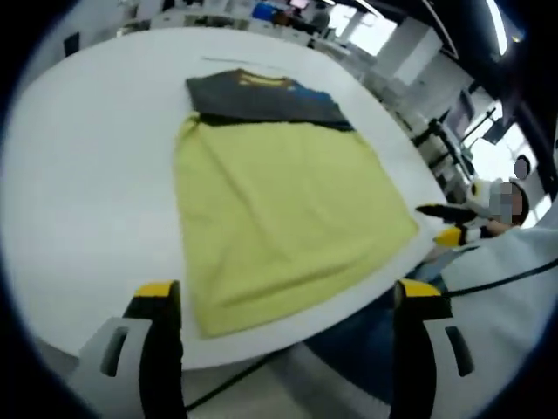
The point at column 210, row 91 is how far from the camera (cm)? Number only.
25.2

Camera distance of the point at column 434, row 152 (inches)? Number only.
54.0

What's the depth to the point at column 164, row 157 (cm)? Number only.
17.5

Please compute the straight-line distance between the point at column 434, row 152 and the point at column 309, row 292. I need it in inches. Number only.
78.9

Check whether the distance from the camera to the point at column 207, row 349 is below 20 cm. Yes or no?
Yes.

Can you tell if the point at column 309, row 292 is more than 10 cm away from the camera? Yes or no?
Yes.

